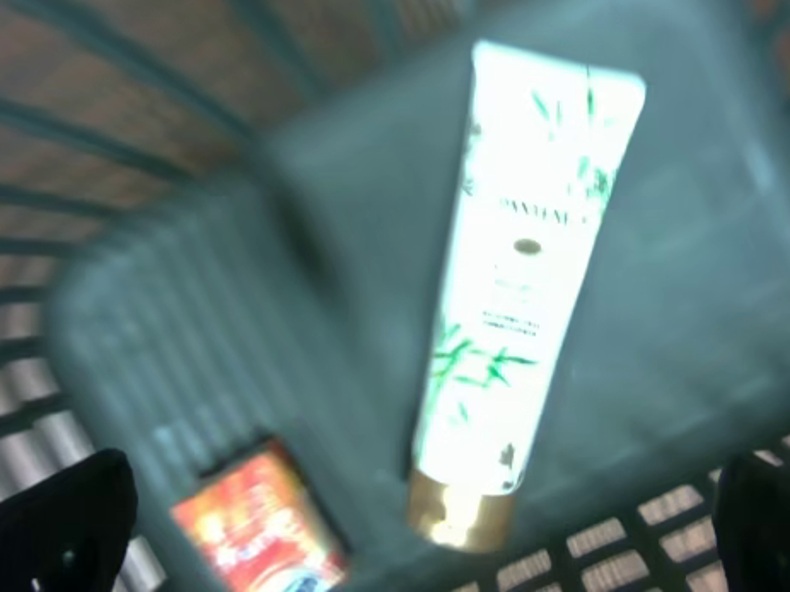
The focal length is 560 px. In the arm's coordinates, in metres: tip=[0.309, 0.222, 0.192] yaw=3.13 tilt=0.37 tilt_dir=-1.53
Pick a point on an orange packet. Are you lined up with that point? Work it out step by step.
Orange packet: pixel (251, 522)
Where the gripper would land: (418, 325)
Error right in the picture ≈ -0.075 m
Error up in the picture ≈ -0.090 m
Picture right, in the arm's axes = (cos(yaw), sin(yaw)) = (cos(3.13), sin(3.13)) = (-1.000, 0.012)
Picture up, in the arm's axes = (-sin(yaw), cos(yaw)) = (-0.012, -1.000)
Move = error right * picture right + error up * picture up = -0.075 * (-1.000, 0.012) + (-0.090) * (-0.012, -1.000) = (0.076, 0.089) m
Target = tip + move = (0.309, 0.222) + (0.076, 0.089) = (0.385, 0.311) m
Distance to move = sqrt(0.076^2 + 0.089^2) = 0.117 m
Lined up (within 0.02 m)? 0.117 >= 0.02, so no
